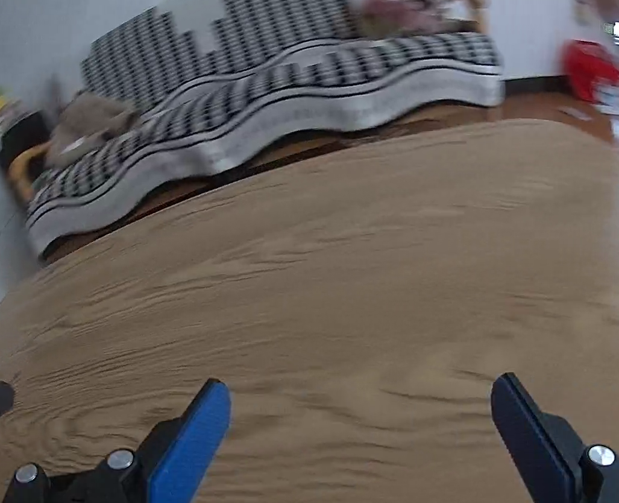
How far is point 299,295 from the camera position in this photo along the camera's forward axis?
1.059ft

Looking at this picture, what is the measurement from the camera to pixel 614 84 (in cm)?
139.2

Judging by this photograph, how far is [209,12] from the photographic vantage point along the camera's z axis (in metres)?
1.25

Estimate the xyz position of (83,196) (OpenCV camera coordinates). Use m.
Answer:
(-0.725, -0.188, 1.013)

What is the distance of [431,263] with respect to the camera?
0.999ft

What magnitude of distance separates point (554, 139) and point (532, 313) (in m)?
0.32

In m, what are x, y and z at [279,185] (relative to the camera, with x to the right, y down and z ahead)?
(-0.041, -0.089, 0.498)

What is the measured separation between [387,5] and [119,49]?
1.10m

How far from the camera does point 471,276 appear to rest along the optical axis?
0.28 meters

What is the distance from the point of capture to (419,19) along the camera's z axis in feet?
3.21

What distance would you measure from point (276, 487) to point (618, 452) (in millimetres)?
214

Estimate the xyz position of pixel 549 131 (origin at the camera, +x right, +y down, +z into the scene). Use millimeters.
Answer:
(337, -183, 433)

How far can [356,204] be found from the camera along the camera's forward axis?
409 mm

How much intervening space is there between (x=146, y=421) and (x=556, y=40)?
2.35 m

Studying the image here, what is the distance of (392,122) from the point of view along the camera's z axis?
0.99 m

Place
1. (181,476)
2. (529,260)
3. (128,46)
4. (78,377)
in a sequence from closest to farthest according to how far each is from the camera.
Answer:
(181,476), (529,260), (78,377), (128,46)

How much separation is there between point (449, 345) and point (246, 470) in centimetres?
16.4

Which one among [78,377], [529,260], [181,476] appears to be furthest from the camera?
[78,377]

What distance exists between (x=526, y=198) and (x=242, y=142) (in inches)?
31.69

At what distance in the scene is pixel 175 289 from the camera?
0.39m

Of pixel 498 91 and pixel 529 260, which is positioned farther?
pixel 498 91

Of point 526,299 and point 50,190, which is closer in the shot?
point 526,299

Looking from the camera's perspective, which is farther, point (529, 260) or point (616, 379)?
point (529, 260)
